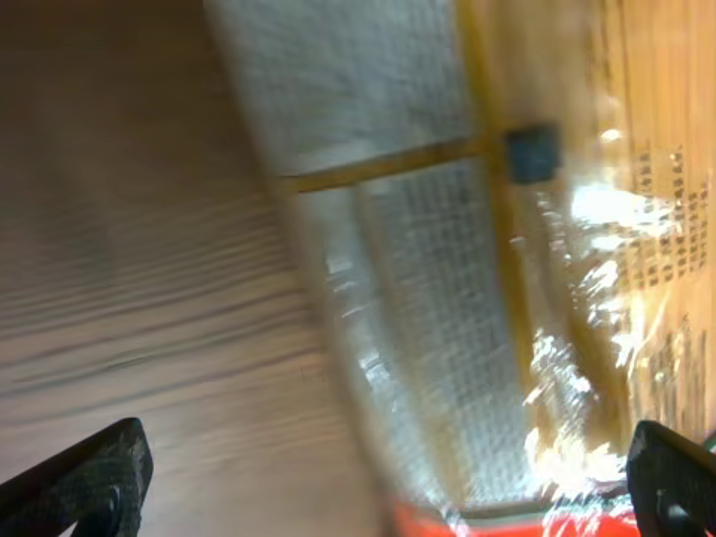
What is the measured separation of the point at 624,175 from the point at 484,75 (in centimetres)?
3.0

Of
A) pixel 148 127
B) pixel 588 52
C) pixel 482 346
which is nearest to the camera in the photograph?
pixel 588 52

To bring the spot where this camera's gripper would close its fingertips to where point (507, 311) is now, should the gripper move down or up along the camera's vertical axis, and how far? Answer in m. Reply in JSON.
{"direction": "up", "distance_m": 0.026}

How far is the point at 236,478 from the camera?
0.523ft

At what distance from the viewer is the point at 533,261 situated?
0.284ft

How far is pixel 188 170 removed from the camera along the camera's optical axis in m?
0.12

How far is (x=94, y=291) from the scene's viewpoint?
0.14 meters

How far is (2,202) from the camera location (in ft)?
0.43

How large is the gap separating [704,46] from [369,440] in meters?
0.13

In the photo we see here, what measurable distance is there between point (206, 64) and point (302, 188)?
45mm

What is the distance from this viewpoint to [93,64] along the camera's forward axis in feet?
0.37

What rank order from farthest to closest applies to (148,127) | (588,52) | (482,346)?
1. (148,127)
2. (482,346)
3. (588,52)

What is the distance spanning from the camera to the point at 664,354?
0.09m

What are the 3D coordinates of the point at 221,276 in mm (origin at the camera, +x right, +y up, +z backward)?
(-36, -2, -131)

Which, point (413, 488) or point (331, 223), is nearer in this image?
point (331, 223)

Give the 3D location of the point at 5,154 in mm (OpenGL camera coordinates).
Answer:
(-87, 28, -125)

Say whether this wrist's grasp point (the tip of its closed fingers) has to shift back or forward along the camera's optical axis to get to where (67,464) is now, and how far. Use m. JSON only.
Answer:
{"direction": "back", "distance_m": 0.018}

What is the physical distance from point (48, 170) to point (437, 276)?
0.10 m

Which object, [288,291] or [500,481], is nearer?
[500,481]

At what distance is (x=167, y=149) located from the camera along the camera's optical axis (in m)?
0.12

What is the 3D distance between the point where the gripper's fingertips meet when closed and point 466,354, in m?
0.02

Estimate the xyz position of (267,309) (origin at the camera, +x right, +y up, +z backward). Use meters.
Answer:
(-0.024, -0.011, -0.133)

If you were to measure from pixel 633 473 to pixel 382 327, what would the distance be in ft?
0.18

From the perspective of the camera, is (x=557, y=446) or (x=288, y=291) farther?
(x=288, y=291)

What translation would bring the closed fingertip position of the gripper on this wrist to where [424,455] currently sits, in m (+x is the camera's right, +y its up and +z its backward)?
(0.009, -0.008, -0.014)

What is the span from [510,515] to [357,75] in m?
0.10

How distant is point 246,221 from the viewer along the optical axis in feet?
0.41
